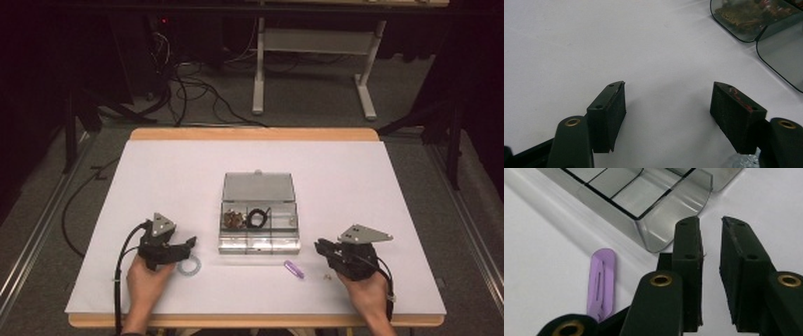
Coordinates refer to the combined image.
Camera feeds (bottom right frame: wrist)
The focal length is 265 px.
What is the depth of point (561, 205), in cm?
19.6
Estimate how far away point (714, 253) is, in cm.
16.5
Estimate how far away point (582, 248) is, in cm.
17.4
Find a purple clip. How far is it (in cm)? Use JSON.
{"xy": [600, 282], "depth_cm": 15.3}
